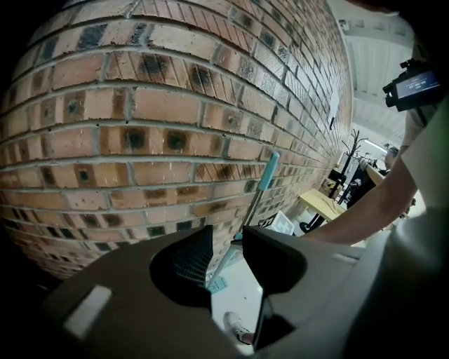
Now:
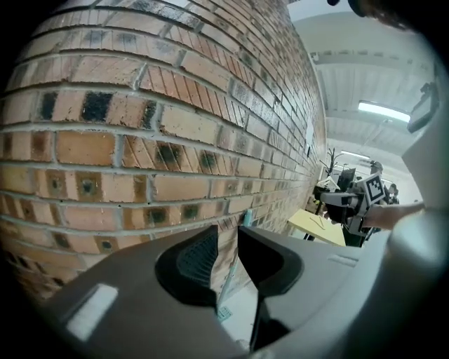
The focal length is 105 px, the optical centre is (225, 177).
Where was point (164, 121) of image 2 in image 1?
[153, 37]
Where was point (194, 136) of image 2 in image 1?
[185, 49]
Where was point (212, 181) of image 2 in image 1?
[207, 104]
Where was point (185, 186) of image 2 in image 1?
[170, 103]
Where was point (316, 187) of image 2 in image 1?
[333, 171]
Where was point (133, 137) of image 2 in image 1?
[120, 52]
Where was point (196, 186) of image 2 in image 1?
[183, 105]
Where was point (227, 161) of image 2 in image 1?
[228, 84]
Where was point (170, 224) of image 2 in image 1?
[150, 152]
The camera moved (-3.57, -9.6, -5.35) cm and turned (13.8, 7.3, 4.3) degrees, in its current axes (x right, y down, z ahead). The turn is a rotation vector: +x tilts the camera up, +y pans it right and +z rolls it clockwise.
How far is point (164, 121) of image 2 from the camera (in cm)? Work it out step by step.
Same point in image 1: (153, 37)
Lens distortion: too large to triangulate
Estimated depth ≈ 14.8 cm
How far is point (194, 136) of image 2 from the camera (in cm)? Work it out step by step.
Same point in image 1: (185, 49)
Lens distortion: too large to triangulate
Estimated depth ≈ 18.8 cm
